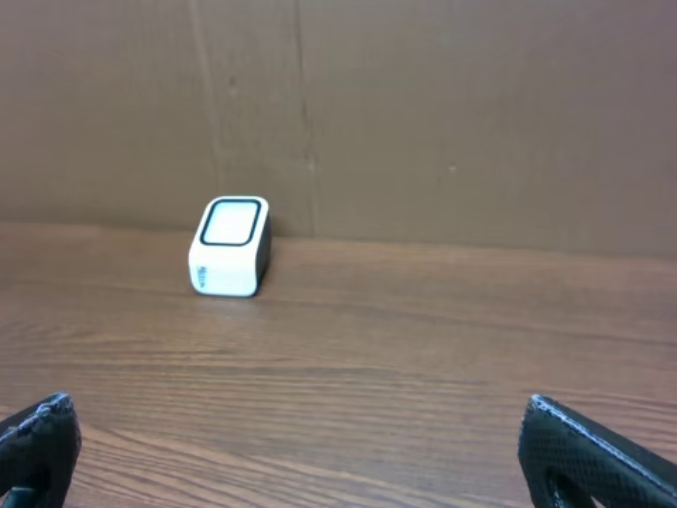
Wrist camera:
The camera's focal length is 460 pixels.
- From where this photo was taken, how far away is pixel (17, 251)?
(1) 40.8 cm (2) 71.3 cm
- 2
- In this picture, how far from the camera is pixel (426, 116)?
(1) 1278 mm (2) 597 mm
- 2
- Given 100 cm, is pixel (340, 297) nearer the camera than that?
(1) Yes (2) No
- 1
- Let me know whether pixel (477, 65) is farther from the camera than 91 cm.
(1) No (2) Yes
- 1
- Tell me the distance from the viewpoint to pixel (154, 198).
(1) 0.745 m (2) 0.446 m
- 1
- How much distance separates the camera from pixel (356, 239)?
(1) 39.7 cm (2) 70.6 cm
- 2
